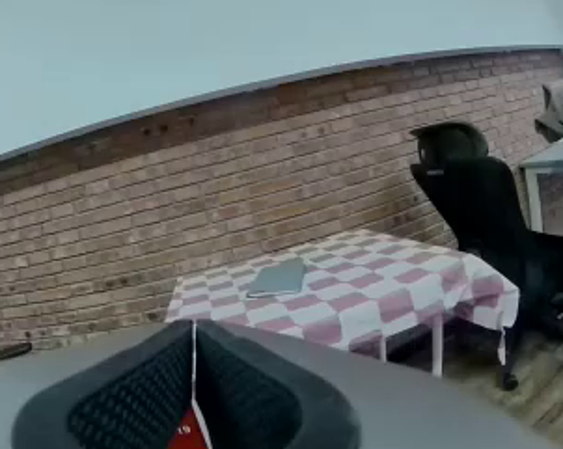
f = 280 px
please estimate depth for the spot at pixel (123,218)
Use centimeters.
101.8 centimetres.
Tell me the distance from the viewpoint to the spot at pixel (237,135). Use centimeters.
110.7 centimetres.
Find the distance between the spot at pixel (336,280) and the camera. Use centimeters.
80.0 centimetres.
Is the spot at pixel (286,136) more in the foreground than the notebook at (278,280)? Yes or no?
No.
